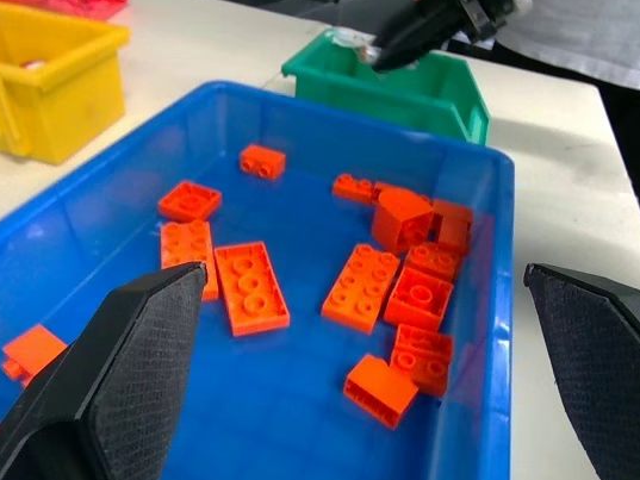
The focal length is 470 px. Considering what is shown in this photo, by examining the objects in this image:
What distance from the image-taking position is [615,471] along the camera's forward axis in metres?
0.069

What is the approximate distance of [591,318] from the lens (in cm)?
7.7

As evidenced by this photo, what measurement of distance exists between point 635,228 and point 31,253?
1.496 feet

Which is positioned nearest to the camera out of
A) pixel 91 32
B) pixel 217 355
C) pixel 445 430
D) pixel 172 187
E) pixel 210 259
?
pixel 445 430

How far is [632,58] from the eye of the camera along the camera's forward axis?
730mm

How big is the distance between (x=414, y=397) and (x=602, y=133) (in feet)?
1.652

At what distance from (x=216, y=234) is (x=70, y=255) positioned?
0.090 m

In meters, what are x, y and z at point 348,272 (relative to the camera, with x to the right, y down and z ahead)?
(0.018, 0.020, 0.287)

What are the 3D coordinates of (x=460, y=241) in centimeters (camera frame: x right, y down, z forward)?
(9.4, 0.1, 31.4)

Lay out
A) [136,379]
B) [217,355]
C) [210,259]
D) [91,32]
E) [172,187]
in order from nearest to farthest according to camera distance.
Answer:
1. [136,379]
2. [217,355]
3. [210,259]
4. [172,187]
5. [91,32]

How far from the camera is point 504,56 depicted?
81.4cm

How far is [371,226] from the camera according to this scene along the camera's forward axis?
0.335 metres

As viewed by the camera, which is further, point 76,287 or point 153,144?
point 153,144

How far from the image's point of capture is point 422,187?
0.359 m

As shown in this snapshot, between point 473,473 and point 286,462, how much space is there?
0.085 meters

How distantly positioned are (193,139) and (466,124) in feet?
0.788

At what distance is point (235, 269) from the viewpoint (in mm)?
271

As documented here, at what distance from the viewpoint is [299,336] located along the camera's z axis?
256 millimetres

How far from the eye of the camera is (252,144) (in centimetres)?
37.9

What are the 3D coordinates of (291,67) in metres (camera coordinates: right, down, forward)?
(-0.022, -0.136, 0.370)

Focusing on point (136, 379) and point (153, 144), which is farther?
point (153, 144)

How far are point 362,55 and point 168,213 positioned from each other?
0.198m

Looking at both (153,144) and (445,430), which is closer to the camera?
(445,430)
